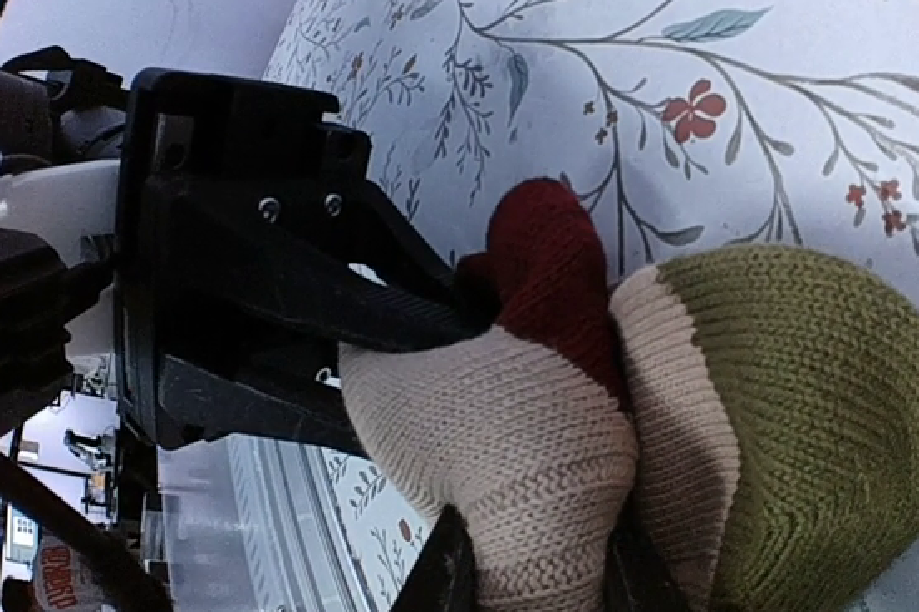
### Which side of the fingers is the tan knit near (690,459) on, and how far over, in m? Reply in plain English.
Seen from the wrist camera, the tan knit near (690,459) is offset from the fingertips by 0.023 m right.

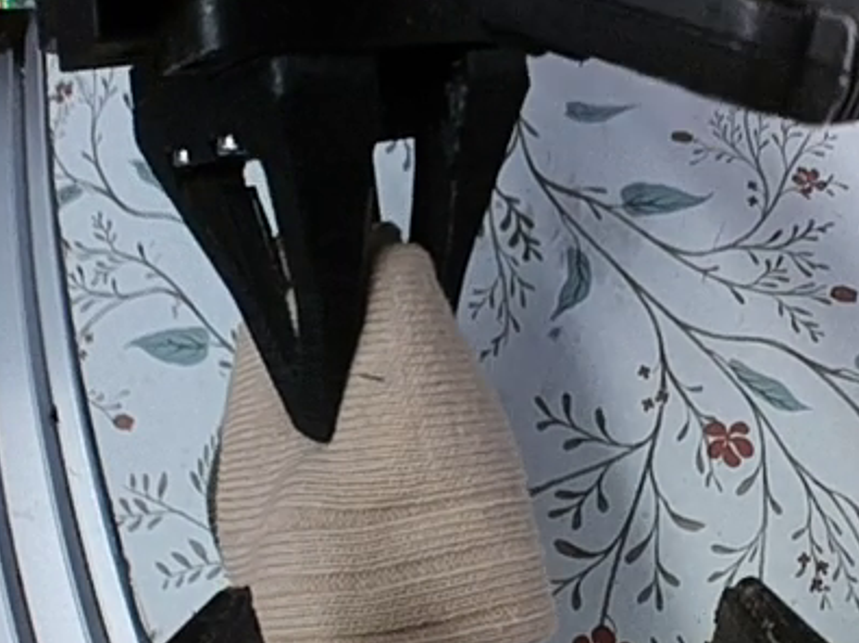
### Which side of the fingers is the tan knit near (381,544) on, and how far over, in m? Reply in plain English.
Seen from the wrist camera, the tan knit near (381,544) is offset from the fingertips by 0.018 m left.

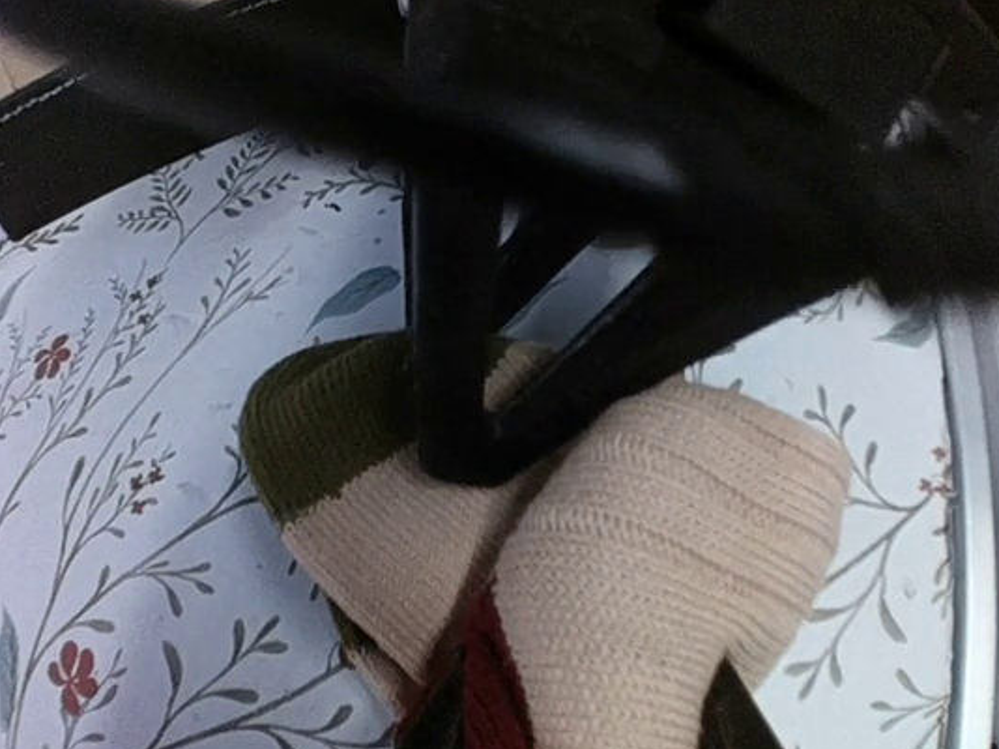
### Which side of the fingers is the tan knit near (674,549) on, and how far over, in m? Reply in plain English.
Seen from the wrist camera, the tan knit near (674,549) is offset from the fingertips by 0.011 m right.

